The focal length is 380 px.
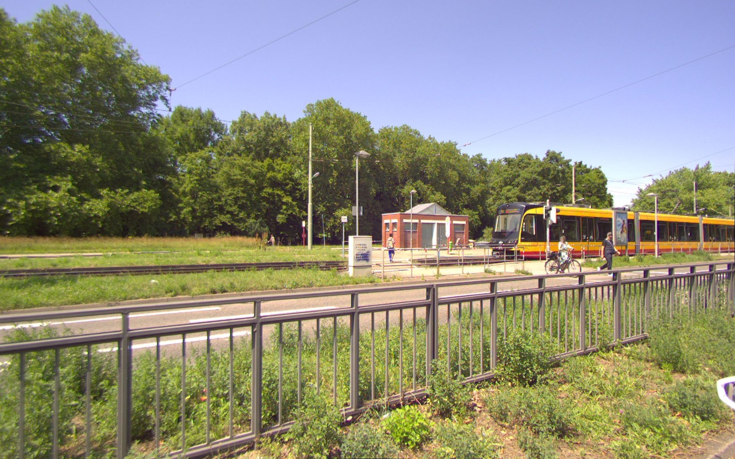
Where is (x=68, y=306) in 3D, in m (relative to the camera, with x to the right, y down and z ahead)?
(-6.64, 1.57, 8.29)

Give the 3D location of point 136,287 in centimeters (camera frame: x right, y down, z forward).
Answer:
(-588, 132, 945)

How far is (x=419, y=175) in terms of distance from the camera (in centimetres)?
7270

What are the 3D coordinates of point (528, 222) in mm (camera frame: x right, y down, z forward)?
(10513, -601, 25104)

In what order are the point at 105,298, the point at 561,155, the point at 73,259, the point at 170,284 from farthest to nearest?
the point at 561,155 > the point at 73,259 > the point at 170,284 > the point at 105,298

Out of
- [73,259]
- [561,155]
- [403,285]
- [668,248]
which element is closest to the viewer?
[403,285]

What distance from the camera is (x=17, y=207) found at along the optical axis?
96.3 feet

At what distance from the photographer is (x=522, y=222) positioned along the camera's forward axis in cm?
2508

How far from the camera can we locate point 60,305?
8.25 metres

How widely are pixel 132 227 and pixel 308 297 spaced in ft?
123

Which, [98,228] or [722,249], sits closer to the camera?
[722,249]

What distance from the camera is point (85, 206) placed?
110ft

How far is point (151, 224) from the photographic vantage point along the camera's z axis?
136 feet

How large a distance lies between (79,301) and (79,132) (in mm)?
47638

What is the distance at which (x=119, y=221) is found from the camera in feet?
123

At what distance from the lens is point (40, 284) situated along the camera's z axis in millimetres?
8770

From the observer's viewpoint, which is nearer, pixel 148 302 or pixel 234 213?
pixel 148 302

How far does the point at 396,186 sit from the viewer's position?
2705 inches

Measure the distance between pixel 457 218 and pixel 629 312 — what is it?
108ft

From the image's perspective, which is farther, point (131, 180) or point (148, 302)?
point (131, 180)

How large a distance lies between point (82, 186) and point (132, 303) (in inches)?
1356

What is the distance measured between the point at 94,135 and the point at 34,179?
22.5 feet

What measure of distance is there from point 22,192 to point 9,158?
352 cm
